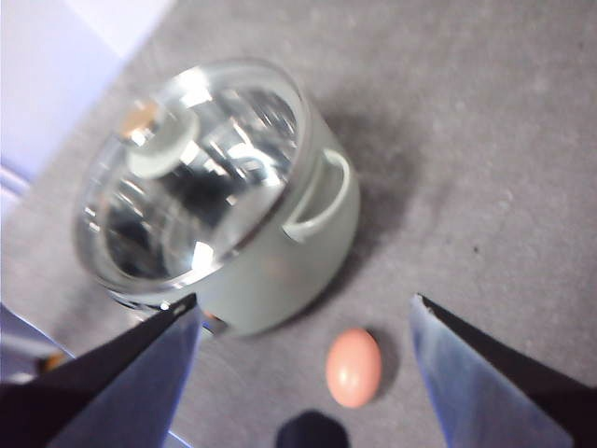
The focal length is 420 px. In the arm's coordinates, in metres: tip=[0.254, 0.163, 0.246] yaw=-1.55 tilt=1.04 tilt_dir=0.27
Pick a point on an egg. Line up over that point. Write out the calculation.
Egg: pixel (353, 366)
Where the gripper would land: (426, 431)
Offset right in the picture: about -0.042 m
Offset up in the picture: about 0.041 m
Picture right, in the arm's axes = (cos(yaw), sin(yaw)) = (cos(-1.55), sin(-1.55)) = (0.021, -1.000)
Picture up, in the arm's axes = (-sin(yaw), cos(yaw)) = (1.000, 0.021)
Move = offset right * picture right + offset up * picture up = -0.042 * (0.021, -1.000) + 0.041 * (1.000, 0.021) = (0.040, 0.043) m
Target = tip + move = (0.254, 0.163) + (0.040, 0.043) = (0.294, 0.206) m
Length of the move = sqrt(0.040^2 + 0.043^2) = 0.059 m
Lined up already (within 0.02 m)? 0.059 >= 0.02, so no
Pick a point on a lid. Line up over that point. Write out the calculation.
Lid: pixel (225, 139)
Where the gripper would land: (426, 431)
Offset right in the picture: about -0.151 m
Offset up in the picture: about 0.273 m
Picture right, in the arm's axes = (cos(yaw), sin(yaw)) = (cos(-1.55), sin(-1.55)) = (0.021, -1.000)
Picture up, in the arm's axes = (-sin(yaw), cos(yaw)) = (1.000, 0.021)
Move = offset right * picture right + offset up * picture up = -0.151 * (0.021, -1.000) + 0.273 * (1.000, 0.021) = (0.270, 0.157) m
Target = tip + move = (0.254, 0.163) + (0.270, 0.157) = (0.524, 0.320) m
Length of the move = sqrt(0.270^2 + 0.157^2) = 0.312 m
Lined up already (within 0.02 m)? 0.312 >= 0.02, so no
